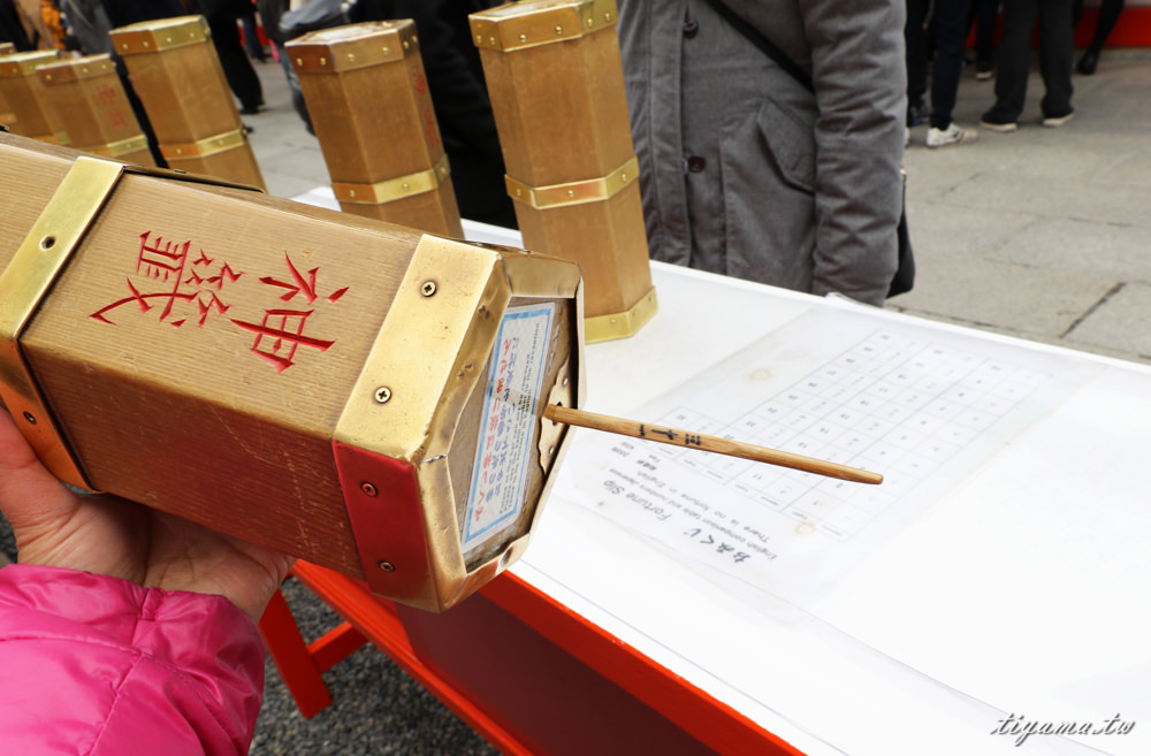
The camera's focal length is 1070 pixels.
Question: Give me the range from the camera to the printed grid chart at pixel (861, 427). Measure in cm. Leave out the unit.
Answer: 64.1

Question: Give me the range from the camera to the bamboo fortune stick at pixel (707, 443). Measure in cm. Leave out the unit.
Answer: 47.4

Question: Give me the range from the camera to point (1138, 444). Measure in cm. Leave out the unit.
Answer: 58.5

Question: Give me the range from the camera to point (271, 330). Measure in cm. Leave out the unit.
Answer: 43.7

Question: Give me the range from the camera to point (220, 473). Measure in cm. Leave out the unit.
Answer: 46.4

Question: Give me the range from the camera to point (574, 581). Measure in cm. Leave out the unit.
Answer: 56.4

